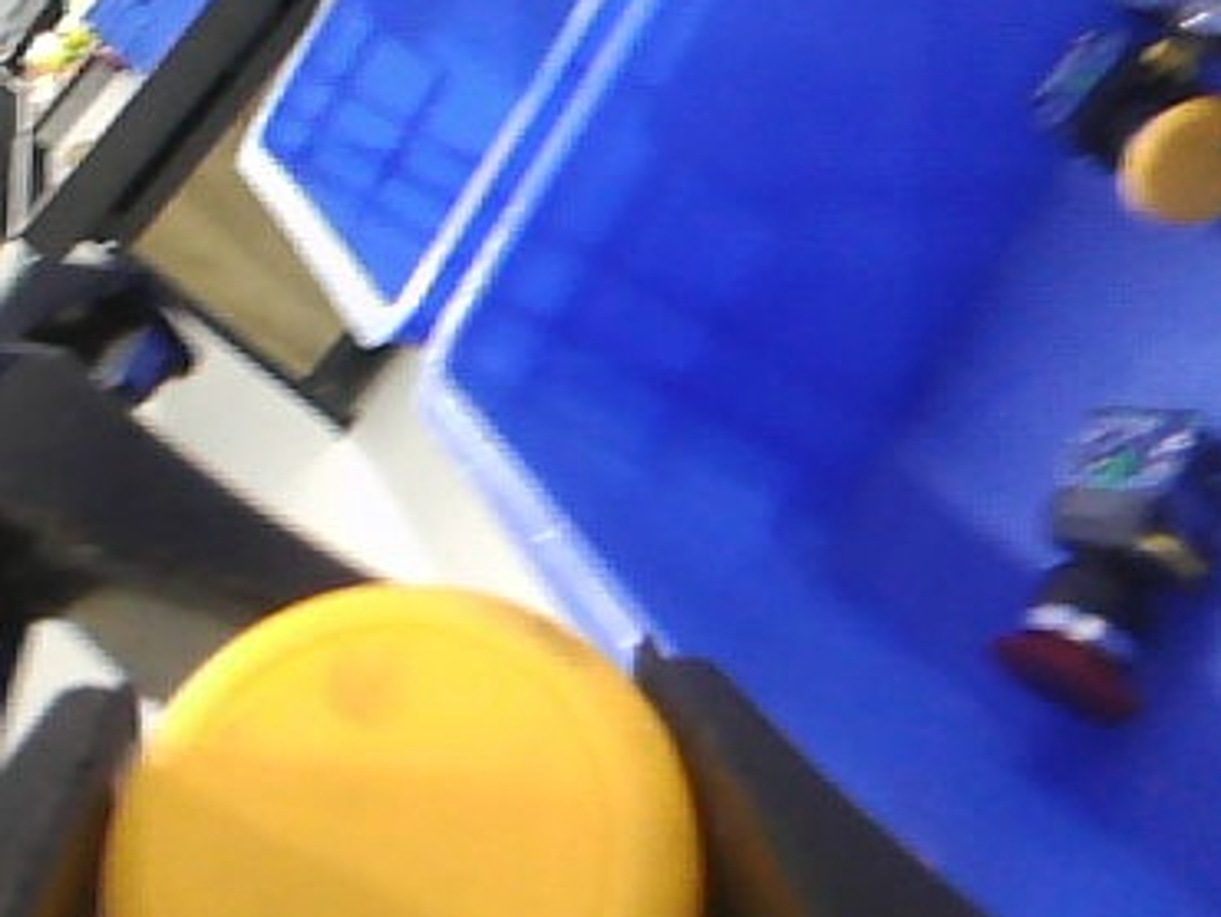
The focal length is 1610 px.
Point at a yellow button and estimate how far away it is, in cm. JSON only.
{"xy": [400, 898], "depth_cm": 9.4}
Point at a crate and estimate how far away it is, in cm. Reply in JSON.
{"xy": [763, 189], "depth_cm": 53.7}
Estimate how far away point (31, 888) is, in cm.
8.5
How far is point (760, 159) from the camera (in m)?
0.535
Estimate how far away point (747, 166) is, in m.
0.534
